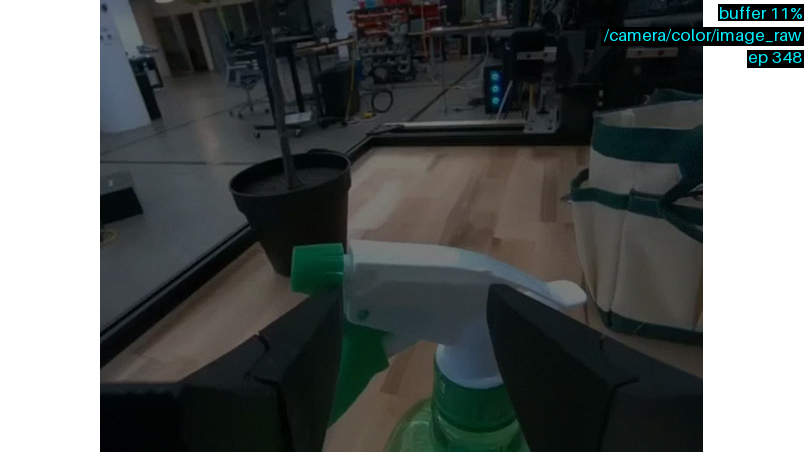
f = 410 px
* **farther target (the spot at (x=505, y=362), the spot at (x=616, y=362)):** The spot at (x=505, y=362)
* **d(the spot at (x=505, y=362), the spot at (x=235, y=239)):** 0.344 m
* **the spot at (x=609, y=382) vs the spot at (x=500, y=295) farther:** The spot at (x=500, y=295)
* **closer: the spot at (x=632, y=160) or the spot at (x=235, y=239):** The spot at (x=632, y=160)
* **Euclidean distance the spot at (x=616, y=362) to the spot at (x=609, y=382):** 0.007 m
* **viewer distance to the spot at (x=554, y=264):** 0.305 m
